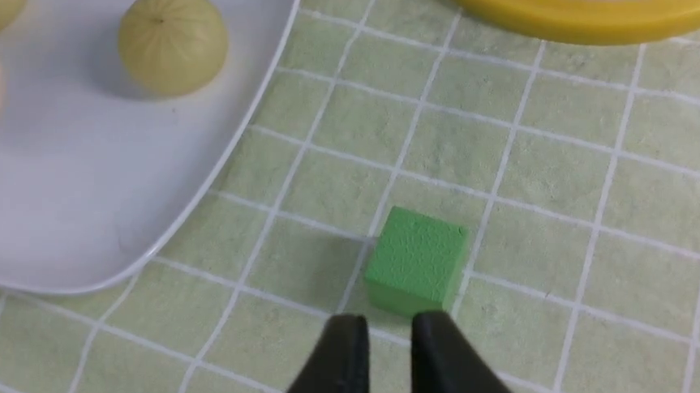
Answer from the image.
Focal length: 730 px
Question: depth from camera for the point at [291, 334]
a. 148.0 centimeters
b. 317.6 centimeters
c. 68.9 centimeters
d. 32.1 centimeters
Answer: d.

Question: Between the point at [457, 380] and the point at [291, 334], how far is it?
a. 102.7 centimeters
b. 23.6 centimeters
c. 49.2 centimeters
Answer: b.

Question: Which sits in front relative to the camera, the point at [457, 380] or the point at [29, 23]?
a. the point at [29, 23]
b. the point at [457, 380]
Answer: b.

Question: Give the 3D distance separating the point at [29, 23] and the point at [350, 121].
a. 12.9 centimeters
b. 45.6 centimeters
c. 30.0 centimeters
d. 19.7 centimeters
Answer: d.

